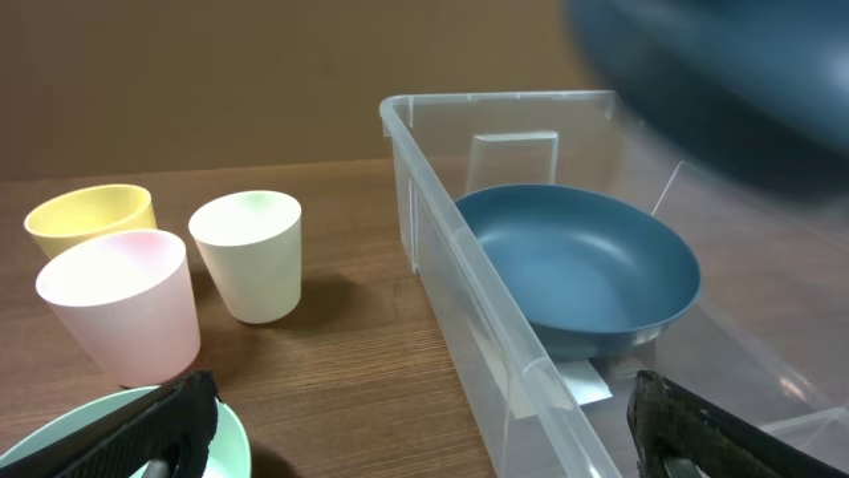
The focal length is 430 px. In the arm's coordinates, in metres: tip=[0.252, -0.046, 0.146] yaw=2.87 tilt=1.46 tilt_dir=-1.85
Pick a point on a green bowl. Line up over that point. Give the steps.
Green bowl: at (226, 440)
Spot straight below the gripper: below the picture
Gap right in the picture ~ -0.097 m
Gap up in the picture ~ 0.069 m
Picture right, in the arm's axes = (cos(yaw), sin(yaw)) = (cos(2.87), sin(2.87)) = (-0.963, 0.268)
Picture up, in the arm's axes = (-sin(yaw), cos(yaw)) = (-0.268, -0.963)
Move = gap right * picture right + gap up * picture up = -0.097 * (-0.963, 0.268) + 0.069 * (-0.268, -0.963) = (0.075, -0.092) m
Target = tip + move = (0.252, -0.046) + (0.075, -0.092) = (0.327, -0.138) m
Length of the move = sqrt(0.075**2 + (-0.092)**2) = 0.119 m
Lined up before the move (within 0.02 m)? 0.119 >= 0.02, so no
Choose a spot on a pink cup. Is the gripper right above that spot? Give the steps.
Pink cup: at (113, 284)
Spot straight below the gripper: below the picture
Gap right in the picture ~ -0.201 m
Gap up in the picture ~ 0.159 m
Picture right, in the arm's axes = (cos(yaw), sin(yaw)) = (cos(2.87), sin(2.87)) = (-0.963, 0.268)
Picture up, in the arm's axes = (-sin(yaw), cos(yaw)) = (-0.268, -0.963)
Move = gap right * picture right + gap up * picture up = -0.201 * (-0.963, 0.268) + 0.159 * (-0.268, -0.963) = (0.151, -0.207) m
Target = tip + move = (0.252, -0.046) + (0.151, -0.207) = (0.403, -0.253) m
Length of the move = sqrt(0.151**2 + (-0.207)**2) = 0.256 m
Lined up (within 0.02 m)? 0.256 >= 0.02, so no
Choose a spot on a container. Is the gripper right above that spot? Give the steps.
Container: at (752, 351)
Spot straight below the gripper: below the picture
Gap right in the picture ~ 0.254 m
Gap up in the picture ~ 0.164 m
Picture right, in the arm's axes = (cos(yaw), sin(yaw)) = (cos(2.87), sin(2.87)) = (-0.963, 0.268)
Picture up, in the arm's axes = (-sin(yaw), cos(yaw)) = (-0.268, -0.963)
Move = gap right * picture right + gap up * picture up = 0.254 * (-0.963, 0.268) + 0.164 * (-0.268, -0.963) = (-0.289, -0.090) m
Target = tip + move = (0.252, -0.046) + (-0.289, -0.090) = (-0.037, -0.136) m
Length of the move = sqrt((-0.289)**2 + (-0.090)**2) = 0.303 m
Lined up (within 0.02 m)? 0.303 >= 0.02, so no
